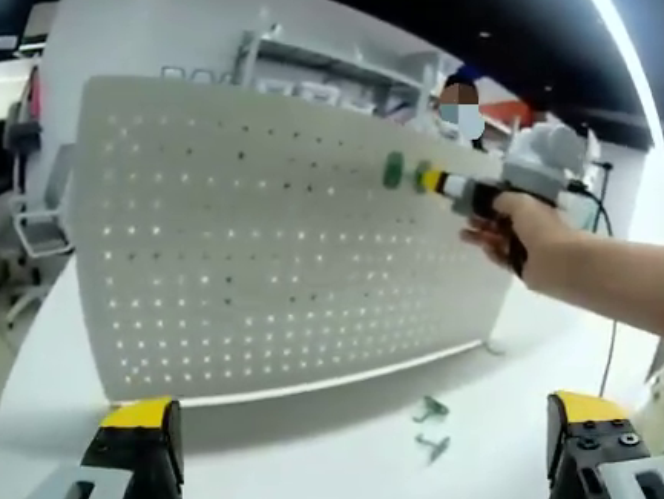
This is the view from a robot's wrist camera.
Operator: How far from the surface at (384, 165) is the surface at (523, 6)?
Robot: 117.6 in
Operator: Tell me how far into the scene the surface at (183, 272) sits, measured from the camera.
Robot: 12.2 in
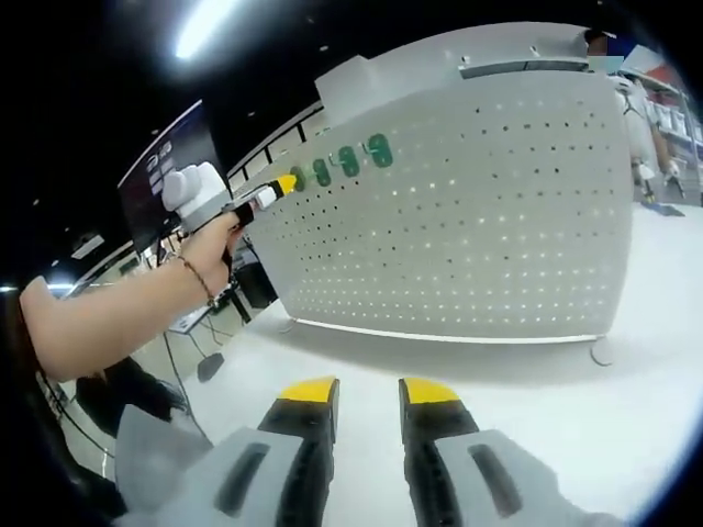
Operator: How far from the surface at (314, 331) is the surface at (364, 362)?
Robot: 7.4 in
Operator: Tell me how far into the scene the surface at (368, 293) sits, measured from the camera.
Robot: 16.1 in
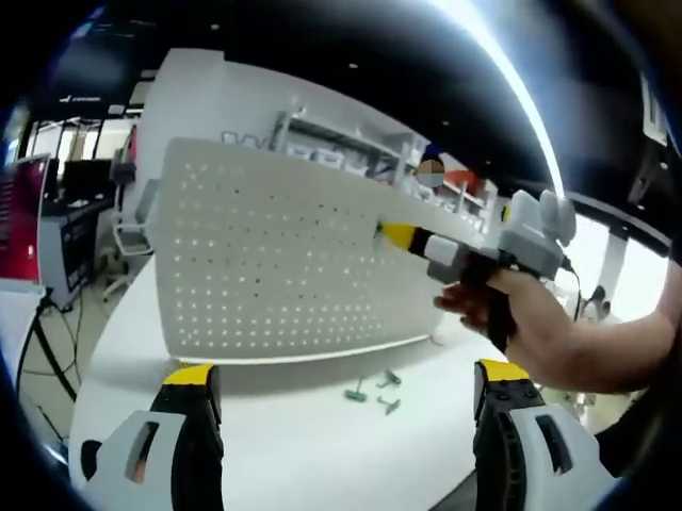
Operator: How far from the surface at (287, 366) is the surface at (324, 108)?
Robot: 120.1 in
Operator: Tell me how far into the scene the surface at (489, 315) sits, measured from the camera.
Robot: 7.3 in
